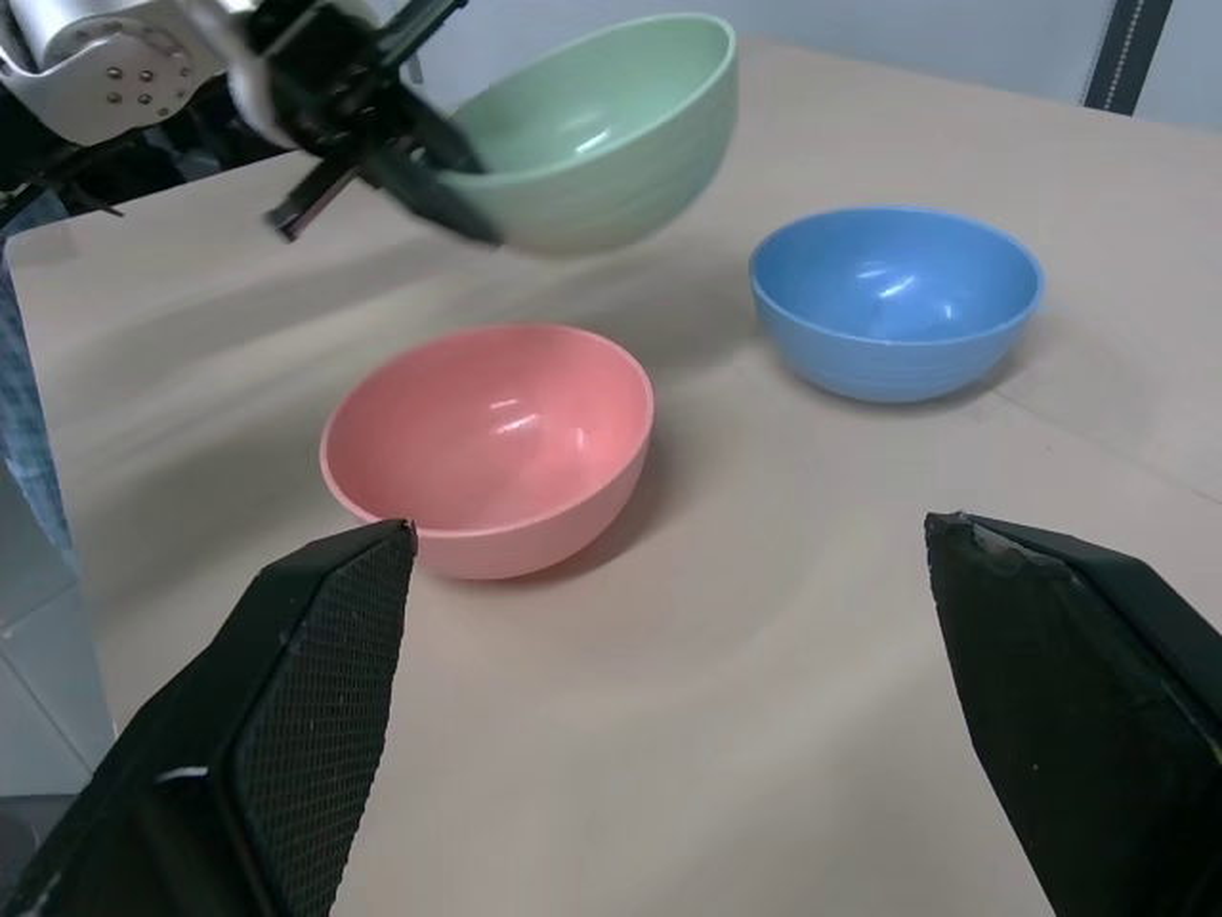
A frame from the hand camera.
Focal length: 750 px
Set the gripper width for the pink bowl: how wide is it in millimetres? Return JSON.

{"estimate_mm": 123}

